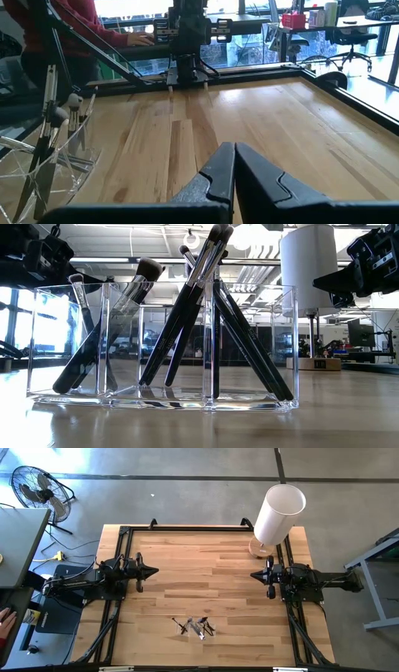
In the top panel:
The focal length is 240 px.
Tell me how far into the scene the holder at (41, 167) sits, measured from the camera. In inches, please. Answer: 12.2
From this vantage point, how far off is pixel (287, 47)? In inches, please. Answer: 105.5
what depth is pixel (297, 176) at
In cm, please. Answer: 35.1
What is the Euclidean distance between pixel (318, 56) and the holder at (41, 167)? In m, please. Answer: 3.460
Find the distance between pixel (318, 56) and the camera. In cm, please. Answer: 316.1
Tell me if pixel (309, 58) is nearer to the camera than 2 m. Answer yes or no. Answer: no
